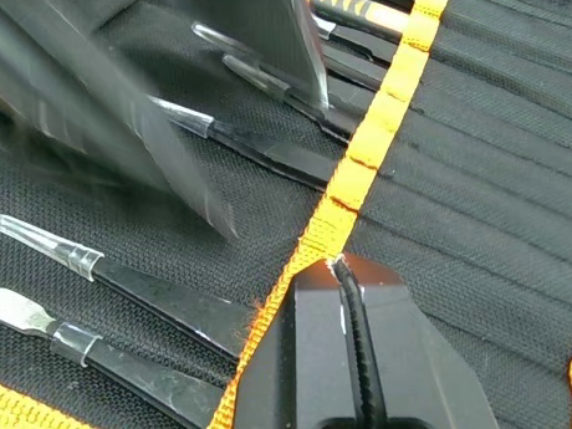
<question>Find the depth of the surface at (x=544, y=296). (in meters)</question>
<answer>Around 0.113 m.</answer>
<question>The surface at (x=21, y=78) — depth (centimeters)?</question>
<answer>Close to 8.9 cm.</answer>
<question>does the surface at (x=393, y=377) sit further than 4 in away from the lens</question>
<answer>Nope</answer>
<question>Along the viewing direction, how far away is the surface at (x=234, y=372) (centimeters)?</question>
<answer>Looks like 9.6 cm.</answer>
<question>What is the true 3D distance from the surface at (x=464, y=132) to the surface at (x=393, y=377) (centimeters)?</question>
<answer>The distance is about 10.5 cm.</answer>
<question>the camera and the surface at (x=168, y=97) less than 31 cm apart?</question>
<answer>Yep</answer>
